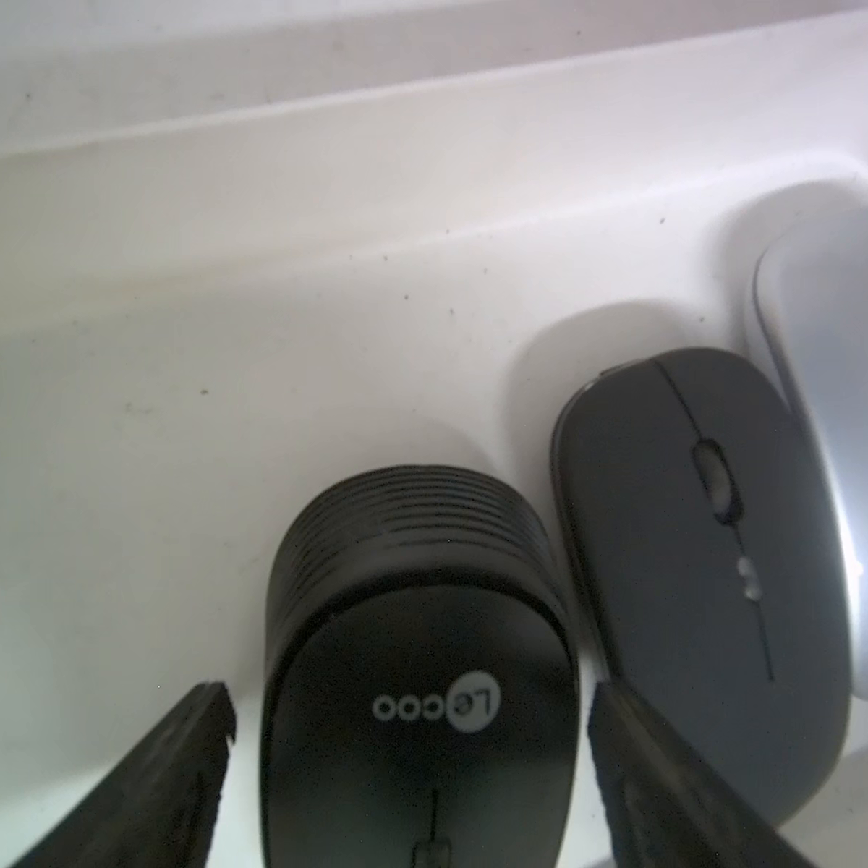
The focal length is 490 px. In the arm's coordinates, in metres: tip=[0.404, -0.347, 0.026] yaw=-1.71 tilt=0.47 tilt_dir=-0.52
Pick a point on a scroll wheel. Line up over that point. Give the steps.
Scroll wheel: pixel (720, 486)
Spot straight below the gripper: (416, 703)
Gap right in the picture: about 0.062 m
Gap up in the picture: about 0.039 m
Picture right, in the arm's axes = (cos(yaw), sin(yaw)) = (cos(-1.71), sin(-1.71)) = (-0.139, -0.990)
Picture up, in the arm's axes = (-sin(yaw), cos(yaw)) = (0.990, -0.139)
Move = gap right * picture right + gap up * picture up = 0.062 * (-0.139, -0.990) + 0.039 * (0.990, -0.139) = (0.030, -0.067) m
Goal = tip + move = (0.404, -0.347) + (0.030, -0.067) = (0.434, -0.414) m
Distance to move = sqrt(0.030^2 + (-0.067)^2) = 0.073 m
Lined up to begin with (within 0.02 m)? 0.073 >= 0.02, so no
